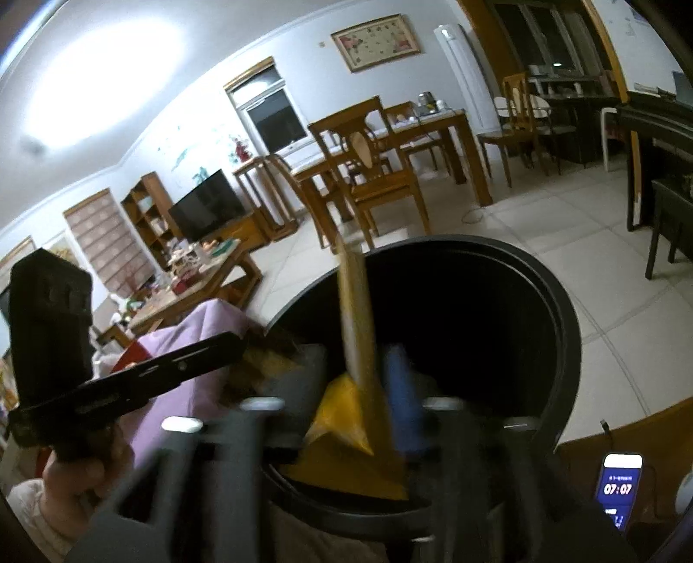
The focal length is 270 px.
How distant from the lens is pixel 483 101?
7.744 feet

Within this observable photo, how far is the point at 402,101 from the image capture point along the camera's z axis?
2.82 meters

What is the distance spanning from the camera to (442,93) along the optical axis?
2669mm

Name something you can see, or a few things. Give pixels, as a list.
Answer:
- phone (620, 490)
- yellow wrapper (347, 433)

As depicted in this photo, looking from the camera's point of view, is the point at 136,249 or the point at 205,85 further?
the point at 136,249

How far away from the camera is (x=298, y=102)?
291.1 centimetres

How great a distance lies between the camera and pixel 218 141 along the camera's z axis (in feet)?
10.24

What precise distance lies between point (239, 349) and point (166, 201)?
469.1cm

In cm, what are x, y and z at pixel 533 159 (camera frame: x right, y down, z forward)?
(206.4, -147.9, 222.0)

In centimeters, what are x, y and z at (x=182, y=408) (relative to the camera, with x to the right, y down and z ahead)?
(-18.1, 12.7, 22.9)

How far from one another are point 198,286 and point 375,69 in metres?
3.27

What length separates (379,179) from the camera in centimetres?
167.8

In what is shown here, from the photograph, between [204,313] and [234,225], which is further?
[234,225]

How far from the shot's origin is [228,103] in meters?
2.80

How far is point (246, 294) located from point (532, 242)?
87.53 inches

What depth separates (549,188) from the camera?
167.8 centimetres

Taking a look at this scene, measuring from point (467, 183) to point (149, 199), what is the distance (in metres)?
4.61

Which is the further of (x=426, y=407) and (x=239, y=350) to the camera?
(x=239, y=350)
